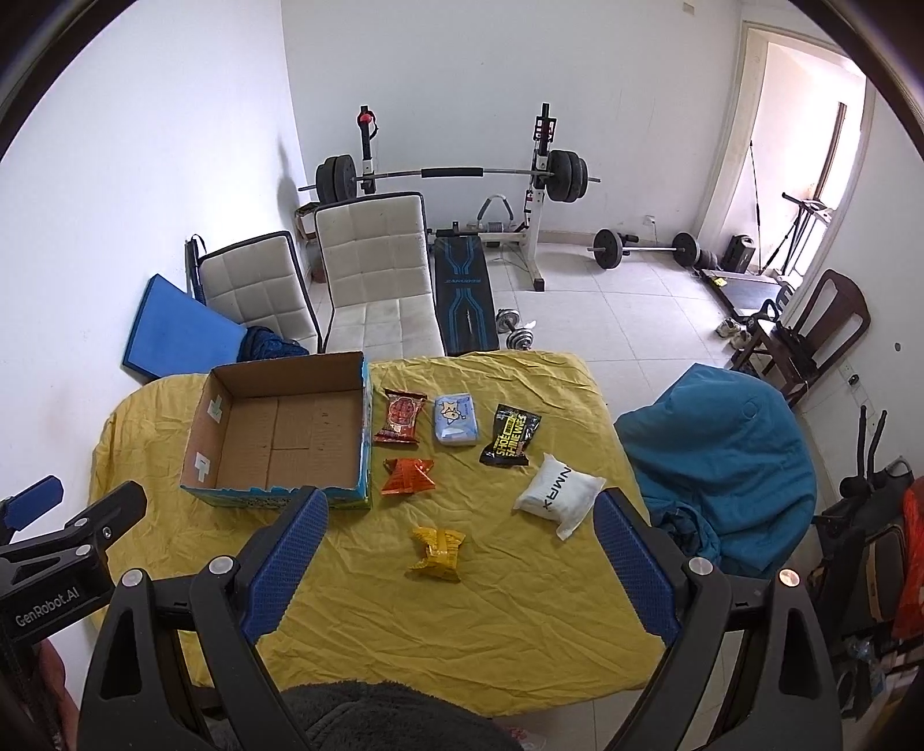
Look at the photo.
Which one is closer up, the white pillow pack at pixel [559, 494] or the cardboard box? Reply in plain English. Between the white pillow pack at pixel [559, 494] and the cardboard box, the one more in the foreground is the white pillow pack.
What gripper opening do I need for the light blue pack at pixel [454, 410], in m? Roughly is fine. Reply in plain English. To grasp the light blue pack at pixel [454, 410], the gripper must open about 0.07 m.
How far is the red snack bag at pixel [399, 428] away from the light blue pack at pixel [454, 410], in m? Roughly is fine. Reply in plain English. The Euclidean distance from the red snack bag at pixel [399, 428] to the light blue pack at pixel [454, 410] measures 0.10 m.
